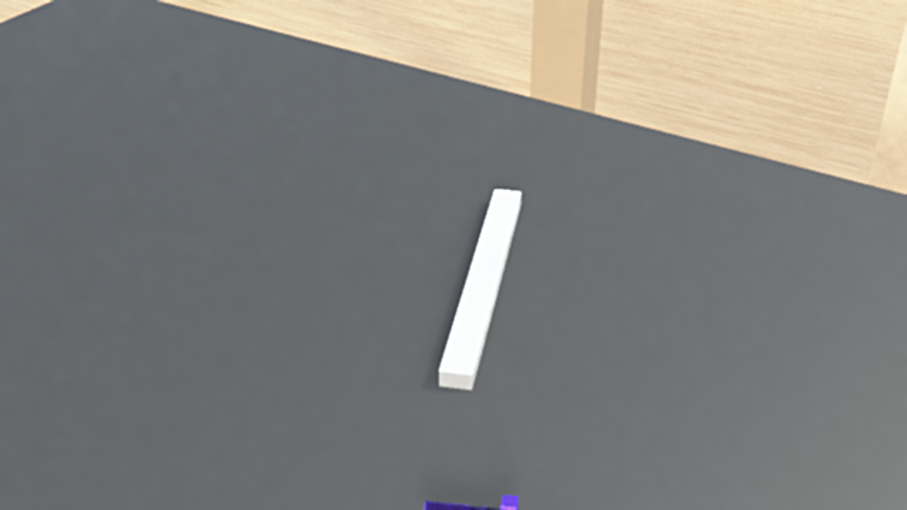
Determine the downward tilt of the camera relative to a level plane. 34 deg
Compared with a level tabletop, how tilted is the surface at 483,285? 0 deg
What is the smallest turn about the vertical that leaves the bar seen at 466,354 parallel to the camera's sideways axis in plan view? 79 deg
